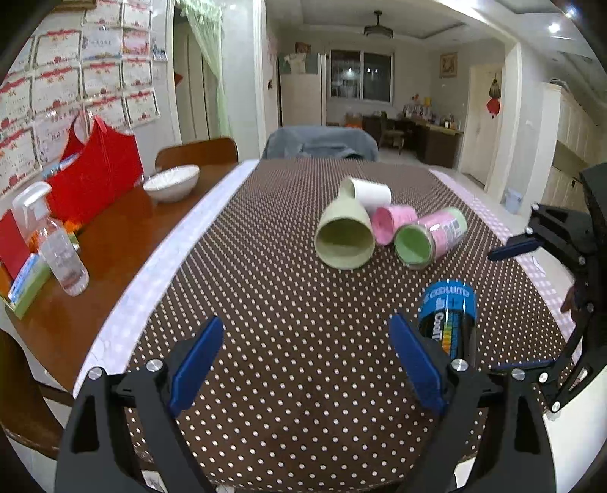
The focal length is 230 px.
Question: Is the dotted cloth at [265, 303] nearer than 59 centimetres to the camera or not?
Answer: yes

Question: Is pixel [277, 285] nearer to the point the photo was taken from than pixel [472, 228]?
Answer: yes

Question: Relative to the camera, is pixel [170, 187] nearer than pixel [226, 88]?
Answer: yes

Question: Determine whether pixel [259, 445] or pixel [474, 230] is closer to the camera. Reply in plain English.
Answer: Pixel [259, 445], by the look of it.

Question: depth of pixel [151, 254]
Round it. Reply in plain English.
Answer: 35 centimetres.

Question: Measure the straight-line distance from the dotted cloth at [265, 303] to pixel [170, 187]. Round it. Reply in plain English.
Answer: Straight line: 43 centimetres.

